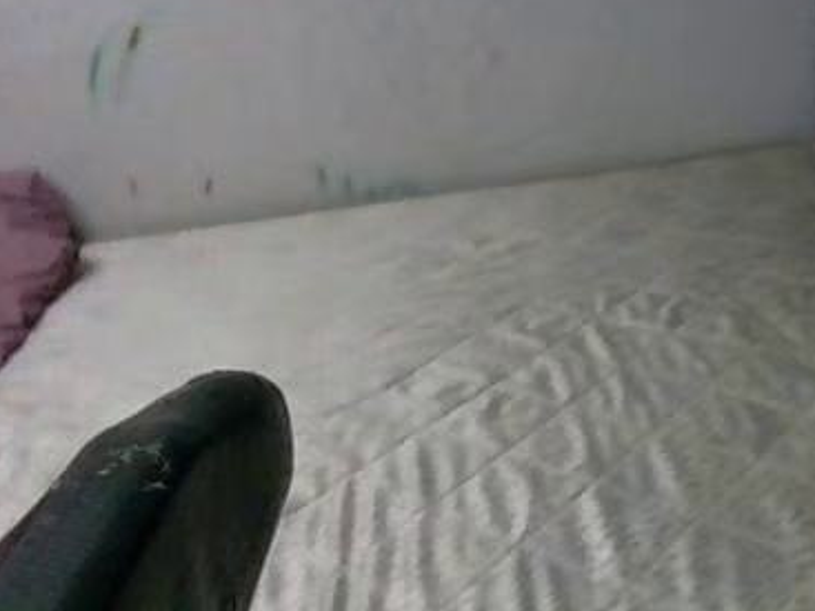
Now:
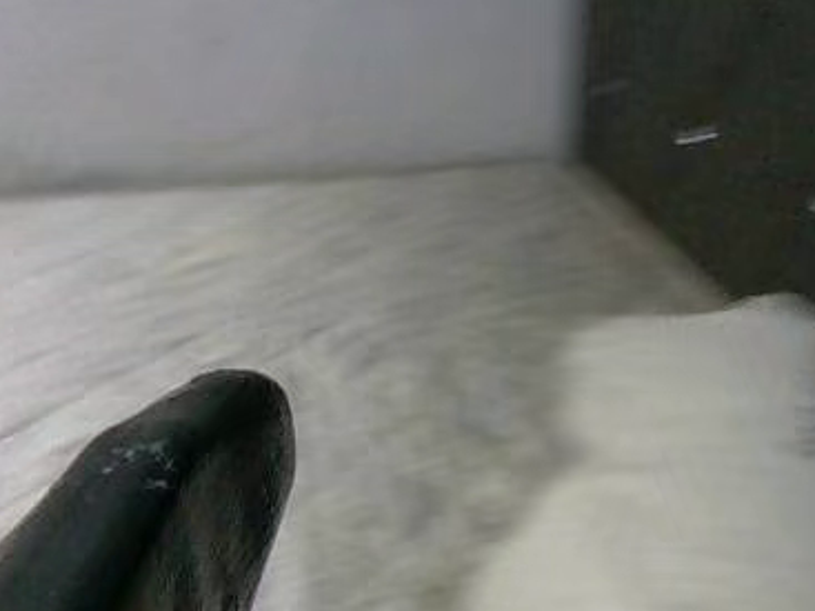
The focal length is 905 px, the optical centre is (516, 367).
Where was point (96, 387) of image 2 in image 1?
[451, 347]
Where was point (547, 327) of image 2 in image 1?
out of view
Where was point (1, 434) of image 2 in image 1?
[387, 384]
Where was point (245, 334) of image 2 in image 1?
[564, 301]
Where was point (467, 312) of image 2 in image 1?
[759, 273]
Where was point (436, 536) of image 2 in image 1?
[786, 450]
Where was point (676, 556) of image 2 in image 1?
out of view
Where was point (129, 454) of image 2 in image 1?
on the gripper
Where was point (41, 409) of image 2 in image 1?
[412, 366]
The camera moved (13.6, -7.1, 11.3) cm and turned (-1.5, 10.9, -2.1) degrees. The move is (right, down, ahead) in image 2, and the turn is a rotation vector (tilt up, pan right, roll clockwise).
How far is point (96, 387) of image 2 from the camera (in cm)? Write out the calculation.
Match in image 1: (451, 347)
Lens distortion: small
Without the rotation = (451, 347) rotated by (1.5, -10.9, 2.1) degrees = (275, 316)
Shift in x = 275 − 96 = 179 px
Pixels from centre = 275 − 516 = -241 px
Depth = (focal length × move right − pixels from centre × move ahead) ÷ shift = (905 × 13.6 − (-241) × 11.3) ÷ 179 = (12308 − (-2723.3)) ÷ 179 = 15031.3 ÷ 179 = 84.0 cm
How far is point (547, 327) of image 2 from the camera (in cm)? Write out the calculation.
Match in image 1: out of view, so can't triangulate
Estimated depth ≈ 94.3 cm
